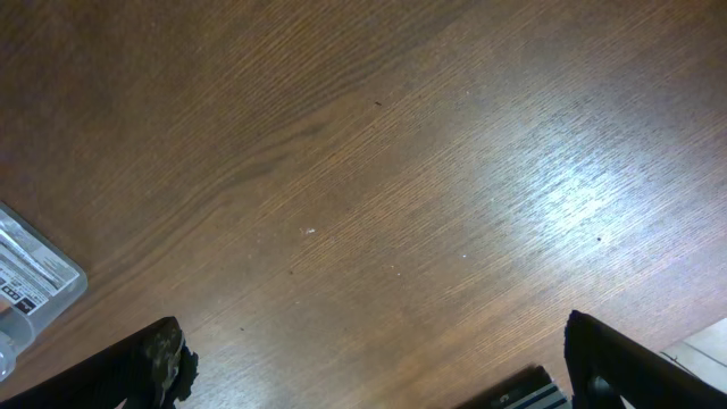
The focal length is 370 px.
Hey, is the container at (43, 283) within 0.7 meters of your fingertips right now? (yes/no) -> yes
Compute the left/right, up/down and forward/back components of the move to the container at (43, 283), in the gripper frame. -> 0.242 meters left, 0.100 meters down and 0.154 meters forward
